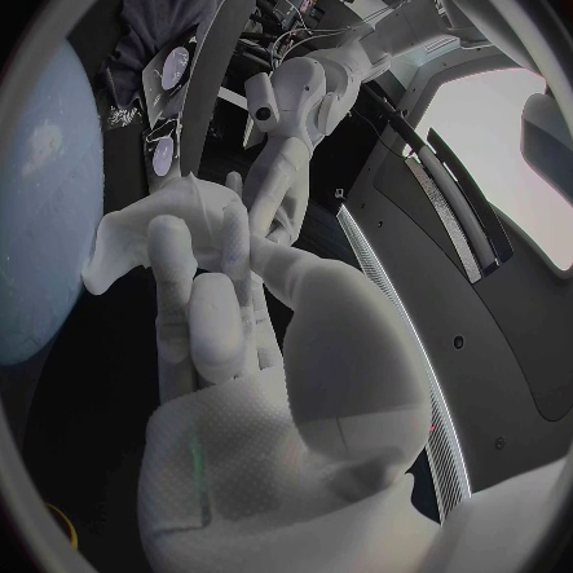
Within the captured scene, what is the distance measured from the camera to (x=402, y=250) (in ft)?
4.745

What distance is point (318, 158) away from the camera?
2.275 metres

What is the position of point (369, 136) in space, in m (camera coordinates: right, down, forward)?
(1.318, -1.937, 2.211)

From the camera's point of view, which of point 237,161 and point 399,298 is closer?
point 399,298

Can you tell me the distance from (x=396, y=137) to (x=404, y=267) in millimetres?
1701

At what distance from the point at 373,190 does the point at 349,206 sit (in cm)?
43.6

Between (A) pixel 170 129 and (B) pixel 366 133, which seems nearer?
(A) pixel 170 129

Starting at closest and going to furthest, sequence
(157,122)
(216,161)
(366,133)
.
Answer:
(157,122), (216,161), (366,133)

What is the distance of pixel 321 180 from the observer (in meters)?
2.428

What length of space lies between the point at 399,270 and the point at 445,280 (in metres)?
0.463

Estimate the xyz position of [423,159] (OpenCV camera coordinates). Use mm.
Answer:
(419, -314, 379)

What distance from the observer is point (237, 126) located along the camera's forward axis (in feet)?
6.652

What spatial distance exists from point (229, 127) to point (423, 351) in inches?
119.08

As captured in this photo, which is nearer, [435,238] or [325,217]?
[435,238]

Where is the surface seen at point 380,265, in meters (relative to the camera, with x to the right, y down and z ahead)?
(0.966, -0.172, 1.620)

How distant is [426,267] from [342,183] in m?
1.784

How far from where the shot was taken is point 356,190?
7.812ft

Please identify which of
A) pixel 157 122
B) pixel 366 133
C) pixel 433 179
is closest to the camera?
pixel 157 122

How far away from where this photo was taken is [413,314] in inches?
47.31

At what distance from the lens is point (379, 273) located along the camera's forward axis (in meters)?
1.594

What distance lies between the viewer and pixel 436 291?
1063mm

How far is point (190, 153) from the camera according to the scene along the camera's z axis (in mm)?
466

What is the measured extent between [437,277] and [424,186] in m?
1.077
